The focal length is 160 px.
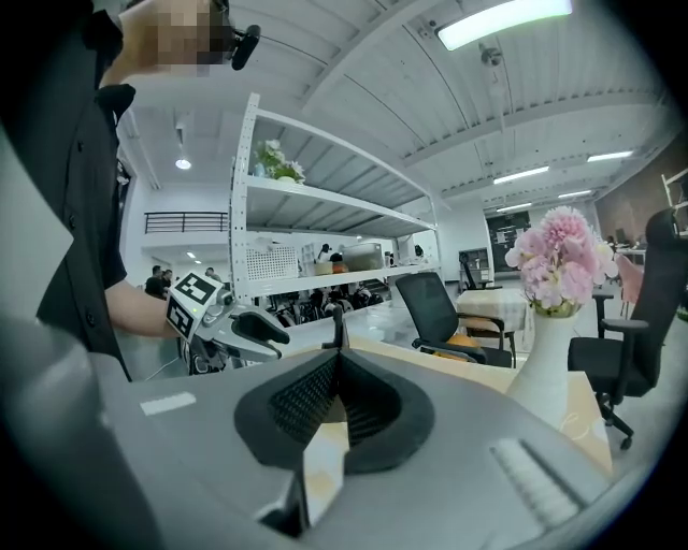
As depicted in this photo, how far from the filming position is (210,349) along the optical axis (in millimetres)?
201

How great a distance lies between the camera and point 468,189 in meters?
3.174

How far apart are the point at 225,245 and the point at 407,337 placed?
705.5 cm

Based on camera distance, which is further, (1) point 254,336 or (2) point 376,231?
(2) point 376,231

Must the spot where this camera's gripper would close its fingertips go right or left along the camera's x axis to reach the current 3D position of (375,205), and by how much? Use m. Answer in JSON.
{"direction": "right", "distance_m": 0.239}

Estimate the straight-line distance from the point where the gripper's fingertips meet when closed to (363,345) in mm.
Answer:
532

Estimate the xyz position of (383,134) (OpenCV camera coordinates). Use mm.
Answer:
(608, -1910, 1892)

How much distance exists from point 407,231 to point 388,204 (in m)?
0.520

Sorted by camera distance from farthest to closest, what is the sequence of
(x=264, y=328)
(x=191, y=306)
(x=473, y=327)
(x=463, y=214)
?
1. (x=463, y=214)
2. (x=473, y=327)
3. (x=264, y=328)
4. (x=191, y=306)

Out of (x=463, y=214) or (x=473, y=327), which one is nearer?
(x=473, y=327)

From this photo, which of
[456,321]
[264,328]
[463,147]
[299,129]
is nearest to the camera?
[264,328]

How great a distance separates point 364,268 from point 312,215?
26.00 inches

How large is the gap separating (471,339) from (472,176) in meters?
3.924

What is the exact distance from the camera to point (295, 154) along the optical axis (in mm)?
954

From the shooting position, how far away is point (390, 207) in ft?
7.043

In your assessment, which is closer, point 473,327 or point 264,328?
point 264,328

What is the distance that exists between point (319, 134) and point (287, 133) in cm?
18.9

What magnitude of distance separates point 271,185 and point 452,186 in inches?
177.91

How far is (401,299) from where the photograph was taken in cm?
152.8

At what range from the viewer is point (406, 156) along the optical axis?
2.384m

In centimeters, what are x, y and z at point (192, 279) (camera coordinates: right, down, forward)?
(-23.5, 1.8, 20.7)

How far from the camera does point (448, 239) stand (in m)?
4.505

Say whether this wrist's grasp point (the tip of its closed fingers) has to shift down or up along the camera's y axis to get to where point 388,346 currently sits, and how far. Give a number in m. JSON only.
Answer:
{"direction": "down", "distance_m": 0.225}

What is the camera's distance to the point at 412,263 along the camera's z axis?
1.402 m

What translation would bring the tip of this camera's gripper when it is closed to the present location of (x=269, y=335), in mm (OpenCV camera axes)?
(-125, 72, 169)

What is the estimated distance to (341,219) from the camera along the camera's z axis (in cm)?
124.5

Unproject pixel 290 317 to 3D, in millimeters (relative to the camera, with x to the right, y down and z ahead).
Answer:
(-473, 464, 1475)
